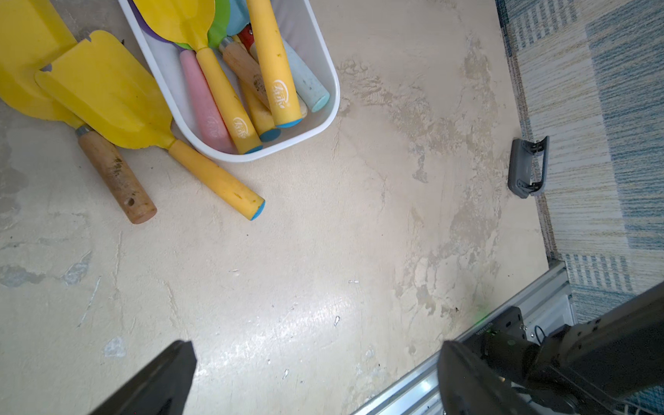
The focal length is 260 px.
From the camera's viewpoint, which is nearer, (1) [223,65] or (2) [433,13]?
(1) [223,65]

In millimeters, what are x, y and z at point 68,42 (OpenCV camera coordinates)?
(-223, -131, 204)

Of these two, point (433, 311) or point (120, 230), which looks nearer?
point (120, 230)

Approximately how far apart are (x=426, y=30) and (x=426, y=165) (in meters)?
0.219

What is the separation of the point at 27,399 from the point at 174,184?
0.621ft

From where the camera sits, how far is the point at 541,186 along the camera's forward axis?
1.639ft

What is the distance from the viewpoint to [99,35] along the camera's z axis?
0.208 meters

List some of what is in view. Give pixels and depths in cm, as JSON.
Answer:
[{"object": "grey hole punch", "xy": [526, 167], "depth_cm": 53.1}, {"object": "box", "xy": [332, 103], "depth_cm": 26.2}]

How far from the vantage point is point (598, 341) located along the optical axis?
11.14 inches

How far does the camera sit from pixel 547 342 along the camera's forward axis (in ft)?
1.190

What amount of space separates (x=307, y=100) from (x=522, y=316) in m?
0.545

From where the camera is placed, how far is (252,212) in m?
0.248

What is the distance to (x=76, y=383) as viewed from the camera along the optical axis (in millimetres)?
198

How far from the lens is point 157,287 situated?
23.1cm

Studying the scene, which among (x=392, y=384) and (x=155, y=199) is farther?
(x=392, y=384)

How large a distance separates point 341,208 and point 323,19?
0.784 ft

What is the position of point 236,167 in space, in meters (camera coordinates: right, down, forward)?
(-0.105, -0.040, 0.275)

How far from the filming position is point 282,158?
0.988 ft
